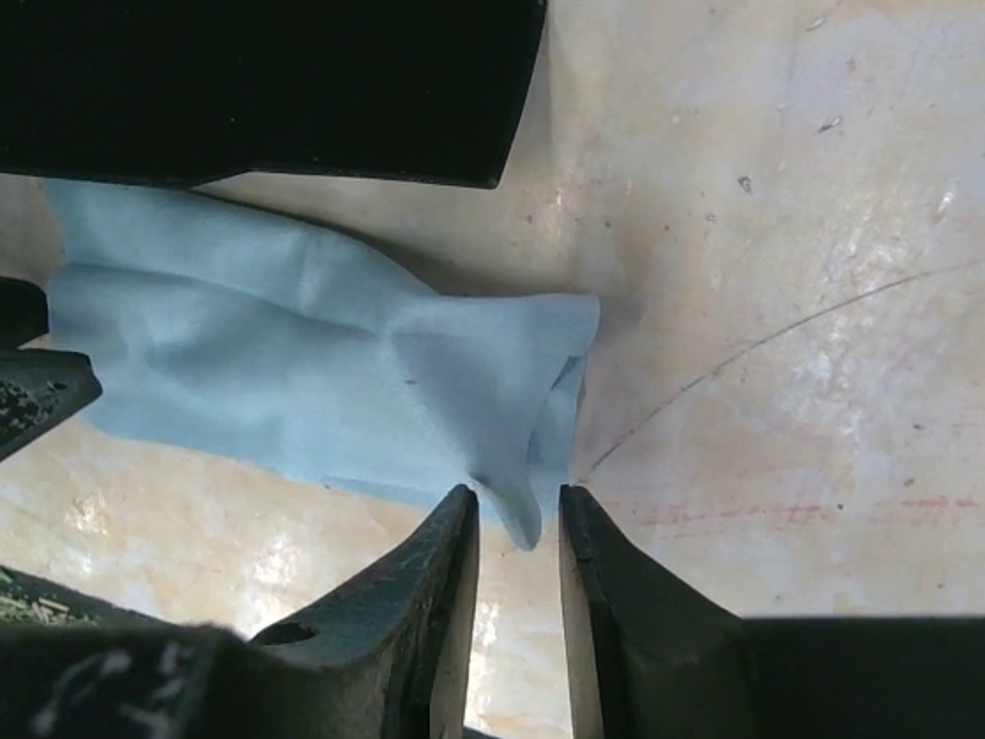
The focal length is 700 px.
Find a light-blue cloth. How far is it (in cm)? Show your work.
Location: (292, 380)
Edges: (47, 290), (573, 426)
Span in pixels = √((573 - 47)² + (426 - 290)²) = 543 px
True span ≈ 13.1 cm
Depth = focal length × true span / span in pixels = 700 × 13.1 / 543 = 16.9 cm
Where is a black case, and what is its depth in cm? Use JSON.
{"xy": [257, 62], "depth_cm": 12.9}
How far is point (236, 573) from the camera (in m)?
0.192
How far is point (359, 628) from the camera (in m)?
0.075
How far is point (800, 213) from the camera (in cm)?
13.3
